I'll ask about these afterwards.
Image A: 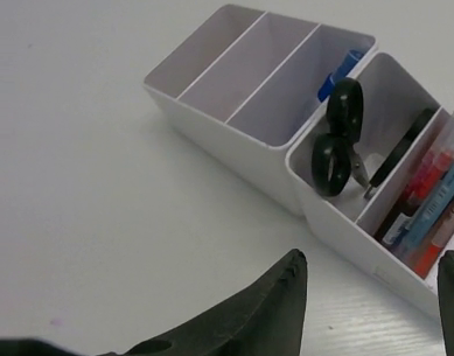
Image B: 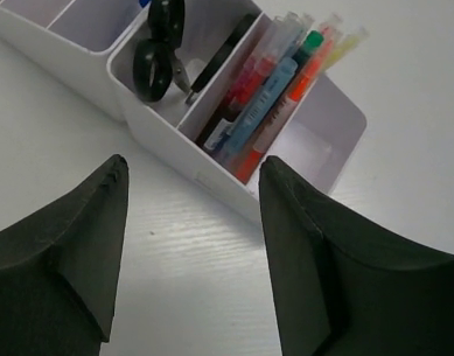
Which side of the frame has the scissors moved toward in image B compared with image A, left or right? left
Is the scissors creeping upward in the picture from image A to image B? yes
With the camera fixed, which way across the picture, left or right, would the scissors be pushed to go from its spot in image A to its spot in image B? left
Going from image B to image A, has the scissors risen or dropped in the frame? dropped
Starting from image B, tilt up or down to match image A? up
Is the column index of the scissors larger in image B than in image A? no
